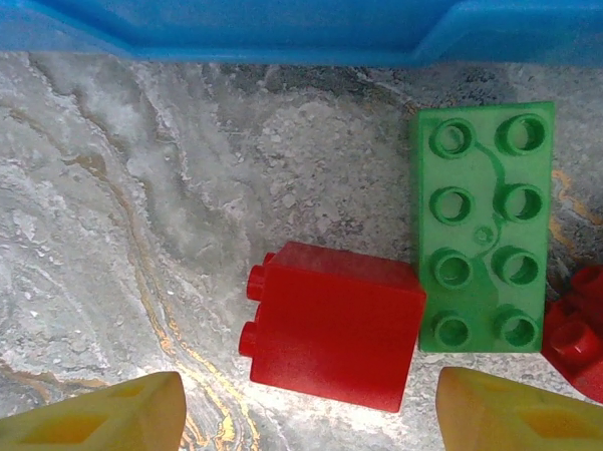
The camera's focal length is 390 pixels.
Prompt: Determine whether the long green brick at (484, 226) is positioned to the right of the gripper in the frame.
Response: Yes.

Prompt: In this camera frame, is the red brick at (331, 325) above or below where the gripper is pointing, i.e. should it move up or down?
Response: up

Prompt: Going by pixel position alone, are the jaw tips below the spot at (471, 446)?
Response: No.

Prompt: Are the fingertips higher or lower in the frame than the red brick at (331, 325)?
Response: Lower.

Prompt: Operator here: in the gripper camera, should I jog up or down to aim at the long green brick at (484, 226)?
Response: up

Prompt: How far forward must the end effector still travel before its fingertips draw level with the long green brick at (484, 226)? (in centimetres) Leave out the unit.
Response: 2.0

